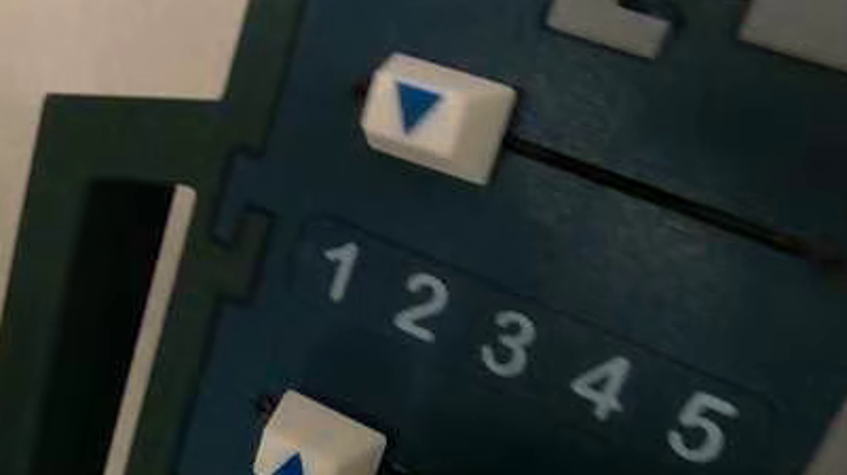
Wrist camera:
**Let me check the distance from the twin top slider near (436, 119) to the bottom slider near (324, 448). Measure in cm. Answer in JSON.**
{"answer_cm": 5.3}

**Need to know how long the twin top slider near (436, 119) is before moving on. Measure in cm. Answer in JSON.**
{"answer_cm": 1.9}

**Any idea how wide the twin top slider near (436, 119) is (cm)? Answer in JSON.**
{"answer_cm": 1.3}

